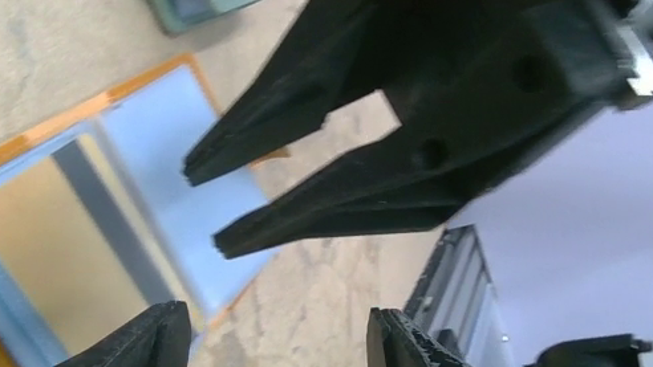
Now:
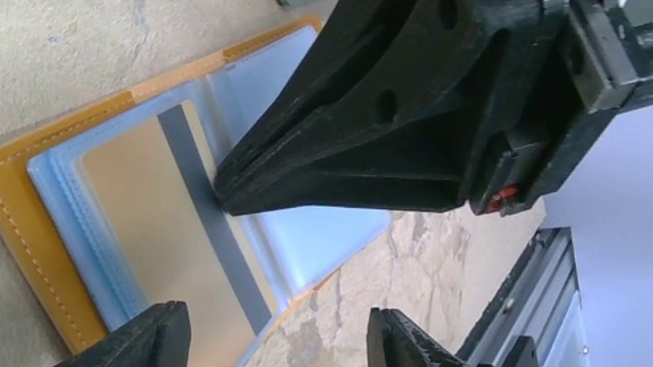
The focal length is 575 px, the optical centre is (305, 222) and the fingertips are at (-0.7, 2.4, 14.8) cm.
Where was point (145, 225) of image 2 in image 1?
[48, 263]
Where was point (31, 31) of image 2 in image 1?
out of view
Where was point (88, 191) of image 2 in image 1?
out of view
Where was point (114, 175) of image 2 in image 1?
[13, 217]
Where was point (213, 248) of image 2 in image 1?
[128, 274]
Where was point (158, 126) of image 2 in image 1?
[53, 161]
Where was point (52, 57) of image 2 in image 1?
out of view
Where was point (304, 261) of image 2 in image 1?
[218, 278]
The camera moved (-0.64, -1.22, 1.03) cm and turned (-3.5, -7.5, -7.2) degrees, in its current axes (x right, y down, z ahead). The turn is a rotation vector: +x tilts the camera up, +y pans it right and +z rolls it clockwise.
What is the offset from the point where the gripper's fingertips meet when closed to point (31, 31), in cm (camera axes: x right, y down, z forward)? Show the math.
Same point in image 1: out of view, so can't triangulate
Depth ~ 15.6 cm
Right of the camera = (x - centre x) * depth / focal length = (31 - 305) * 15.6 / 575 = -7.4 cm
Down from the camera = (y - centre y) * depth / focal length = (31 - 222) * 15.6 / 575 = -5.2 cm
From the fingertips = (right, down, depth) - fingertips = (-7.4, -5.2, 15.6) - (-0.7, 2.4, 14.8) = (-6.7, -7.6, 0.8) cm
Between the fingers? no
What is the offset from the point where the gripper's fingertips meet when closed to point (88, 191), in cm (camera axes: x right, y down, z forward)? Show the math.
Same point in image 1: out of view, so can't triangulate
Depth ~ 15.5 cm
Right of the camera = (x - centre x) * depth / focal length = (88 - 305) * 15.5 / 575 = -5.8 cm
Down from the camera = (y - centre y) * depth / focal length = (191 - 222) * 15.5 / 575 = -0.8 cm
From the fingertips = (right, down, depth) - fingertips = (-5.8, -0.8, 15.5) - (-0.7, 2.4, 14.8) = (-5.1, -3.2, 0.7) cm
Between the fingers? no
